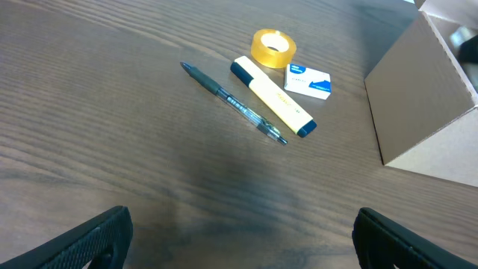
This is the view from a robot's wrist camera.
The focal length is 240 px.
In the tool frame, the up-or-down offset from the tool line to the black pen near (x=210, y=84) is 0.7 centimeters up.
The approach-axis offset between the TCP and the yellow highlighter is 17.4 centimeters.
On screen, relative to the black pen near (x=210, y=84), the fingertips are lower.
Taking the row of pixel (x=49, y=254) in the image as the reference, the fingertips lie above it.
